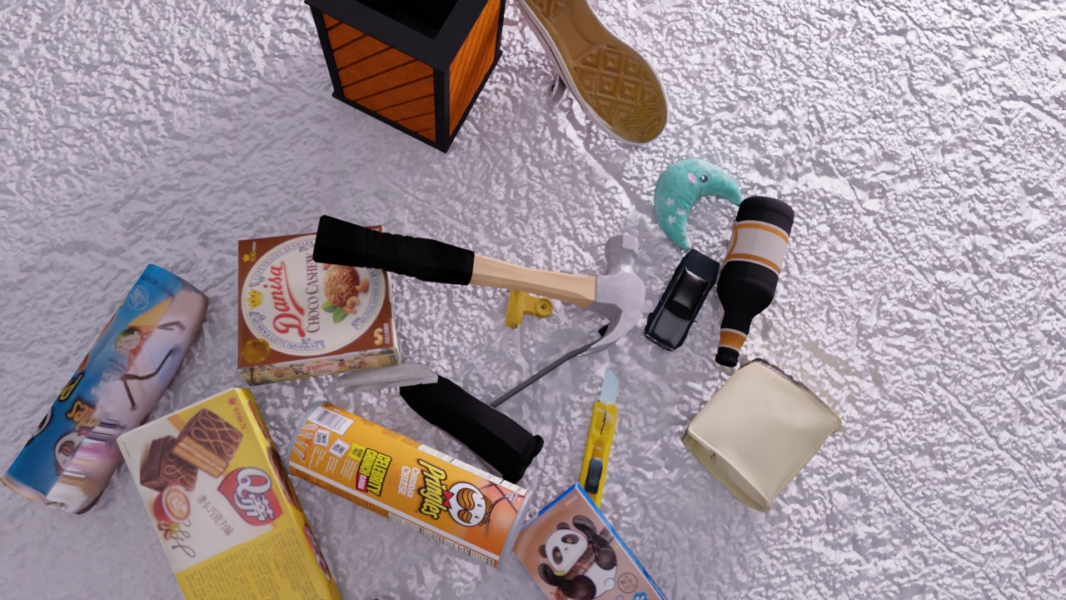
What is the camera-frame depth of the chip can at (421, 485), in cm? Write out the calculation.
Edges: (295, 434), (517, 531)
Actual size across the view ~ 22.2 cm
Size in the image = sqrt((517 - 295)**2 + (531 - 434)**2) = 242 px
Focal length ~ 760 px
Depth = focal length * actual size / size in the image = 760 * 22.2 / 242 = 69.7 cm
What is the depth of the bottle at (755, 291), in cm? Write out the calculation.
Edges: (770, 198), (724, 366)
Actual size across the view ~ 18.4 cm
Size in the image = sqrt((770 - 724)**2 + (366 - 198)**2) = 174 px
Depth = focal length * actual size / size in the image = 760 * 18.4 / 174 = 80.4 cm
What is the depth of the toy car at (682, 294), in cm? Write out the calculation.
Edges: (706, 255), (657, 346)
Actual size across the view ~ 10.8 cm
Size in the image = sqrt((706 - 657)**2 + (346 - 255)**2) = 103 px
Depth = focal length * actual size / size in the image = 760 * 10.8 / 103 = 79.7 cm
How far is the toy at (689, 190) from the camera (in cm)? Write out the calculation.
Edges: (659, 227), (724, 169)
Actual size across the view ~ 9.5 cm
Size in the image = sqrt((724 - 659)**2 + (227 - 169)**2) = 87 px
Depth = focal length * actual size / size in the image = 760 * 9.5 / 87 = 83.0 cm
